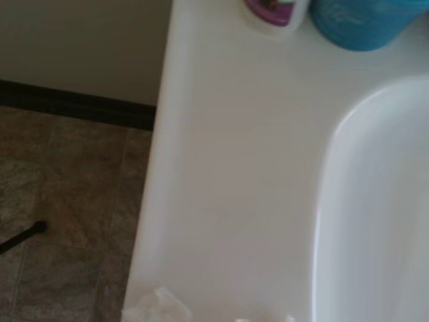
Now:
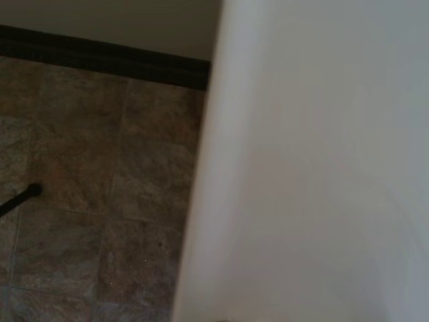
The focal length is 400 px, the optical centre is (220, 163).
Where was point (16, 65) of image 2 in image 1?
[30, 116]
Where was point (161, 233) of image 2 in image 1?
hidden
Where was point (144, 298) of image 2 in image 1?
out of view
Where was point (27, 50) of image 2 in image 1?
[41, 103]
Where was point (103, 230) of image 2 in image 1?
[101, 265]
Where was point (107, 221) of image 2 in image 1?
[105, 256]
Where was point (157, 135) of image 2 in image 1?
hidden
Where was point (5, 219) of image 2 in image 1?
[11, 253]
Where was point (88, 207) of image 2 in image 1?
[88, 243]
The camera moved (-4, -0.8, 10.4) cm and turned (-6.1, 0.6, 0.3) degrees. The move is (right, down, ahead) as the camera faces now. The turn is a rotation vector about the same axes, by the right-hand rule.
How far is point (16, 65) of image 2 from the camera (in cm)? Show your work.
Match in image 1: (30, 116)
Lens distortion: small
With the camera's turn undone = (30, 116) rotated by (6.1, -0.6, -0.3) degrees = (21, 73)
Disparity in y = 73 − 65 = 8 px, too small to triangulate
Estimated depth ≈ 93.9 cm
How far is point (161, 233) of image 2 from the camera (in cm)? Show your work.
Match in image 1: hidden, so can't triangulate
Estimated depth ≈ 96.5 cm
